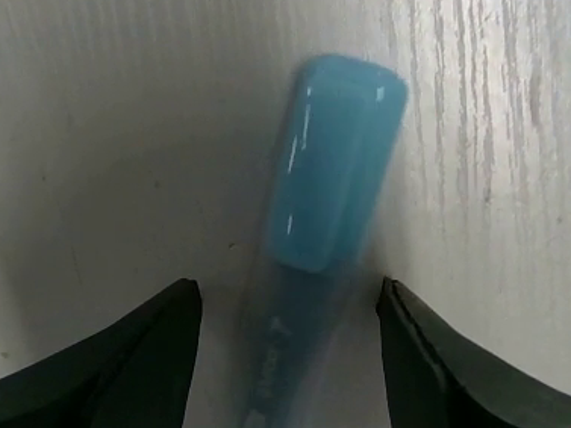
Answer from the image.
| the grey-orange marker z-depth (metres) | Not found. |
| true distance the light-blue highlighter @ <321, 235> to the point at <199, 301> (metres) | 0.034 |
